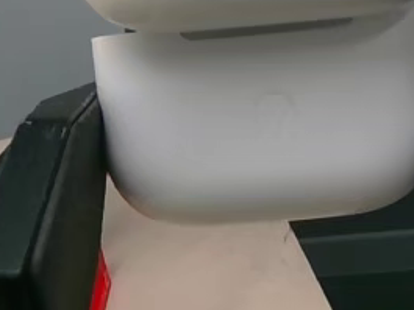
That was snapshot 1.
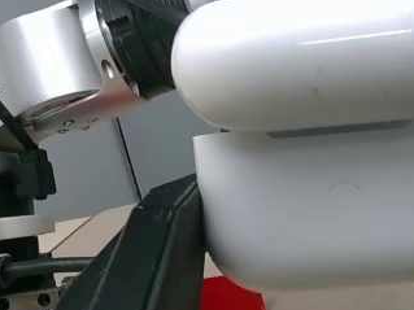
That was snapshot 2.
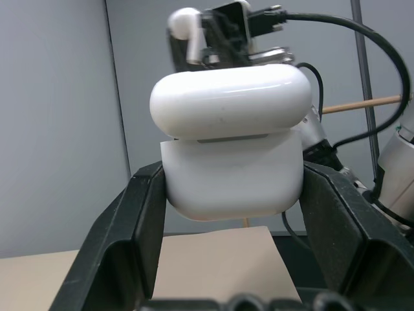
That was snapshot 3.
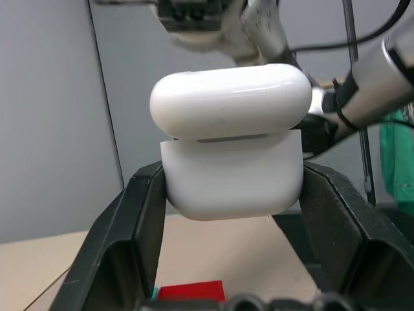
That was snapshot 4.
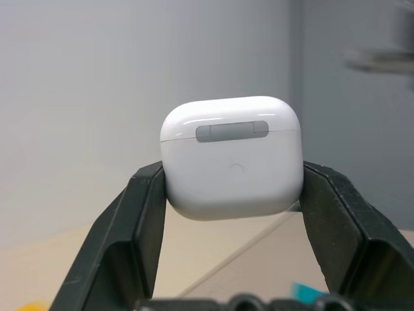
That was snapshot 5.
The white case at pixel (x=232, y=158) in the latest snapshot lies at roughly 0.088 meters from the camera.
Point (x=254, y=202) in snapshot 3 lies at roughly 0.087 meters from the camera.
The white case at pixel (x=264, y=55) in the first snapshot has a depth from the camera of 0.086 meters.
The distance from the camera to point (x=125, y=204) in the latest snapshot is 0.068 meters.
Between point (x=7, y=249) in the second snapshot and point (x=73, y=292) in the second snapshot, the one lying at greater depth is point (x=7, y=249) in the second snapshot.
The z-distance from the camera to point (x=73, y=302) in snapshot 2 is 0.066 meters.
